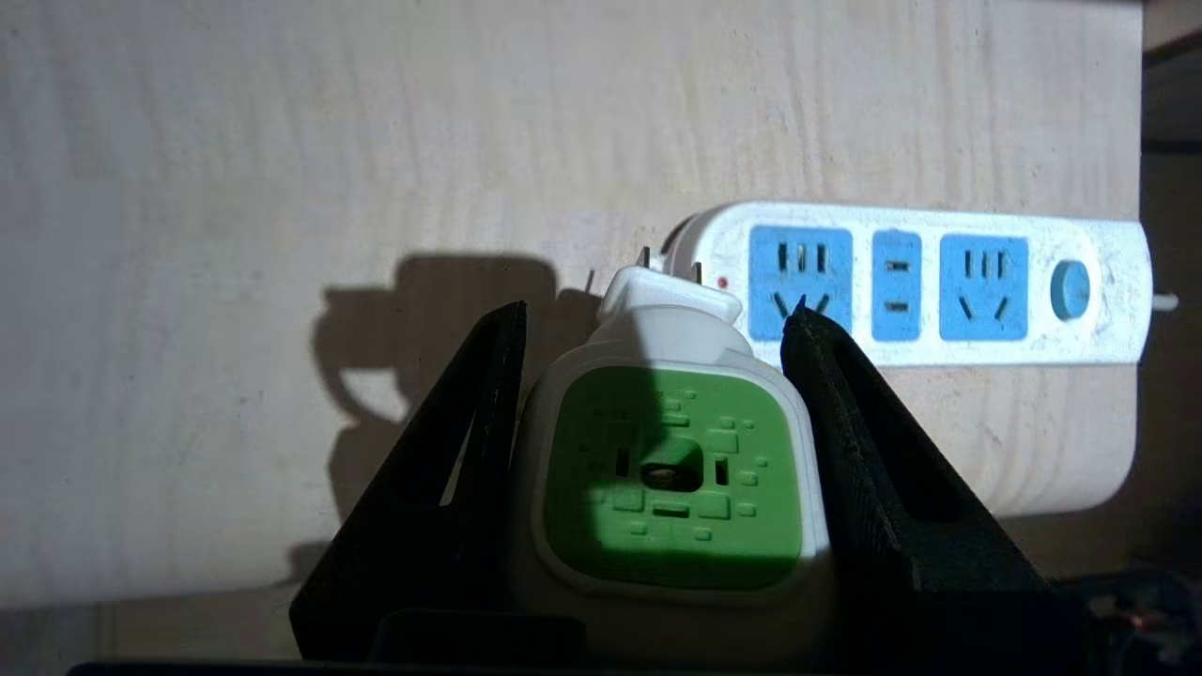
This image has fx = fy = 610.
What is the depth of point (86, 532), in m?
0.191
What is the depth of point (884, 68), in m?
0.227
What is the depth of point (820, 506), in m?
0.082
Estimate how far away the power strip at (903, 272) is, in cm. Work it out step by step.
True size ≈ 5.2 cm
Opposite edges: (903, 209), (903, 364)
Size in the image = 364 - 209 = 155 px
Depth = focal length × true size / size in the image = 610 × 5.2 / 155 = 20.5 cm
